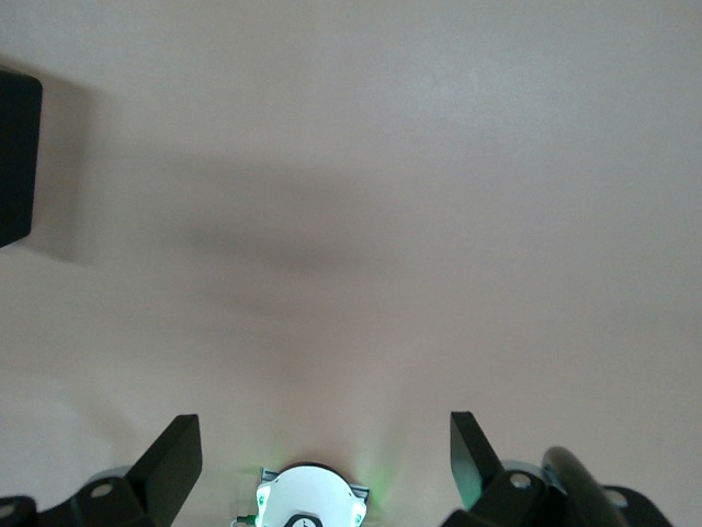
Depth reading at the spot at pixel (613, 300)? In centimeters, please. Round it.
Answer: 58
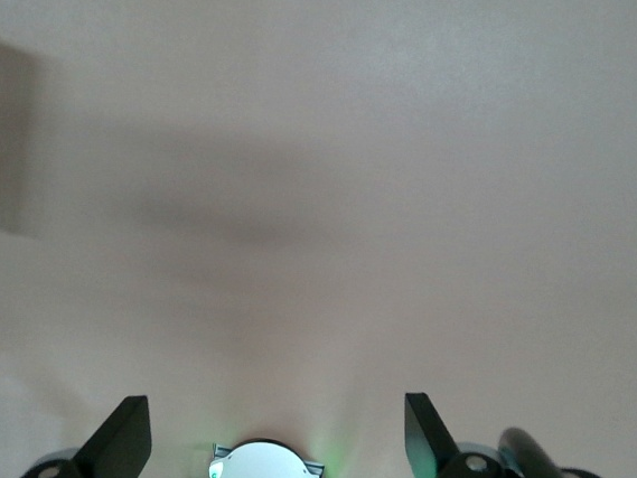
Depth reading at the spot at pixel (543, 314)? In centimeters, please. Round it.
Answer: 60
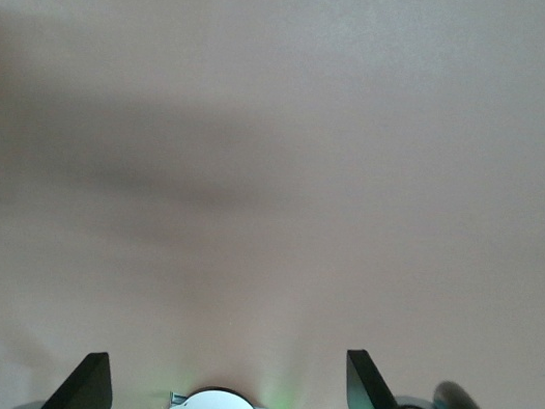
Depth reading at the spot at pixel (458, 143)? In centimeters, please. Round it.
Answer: 54
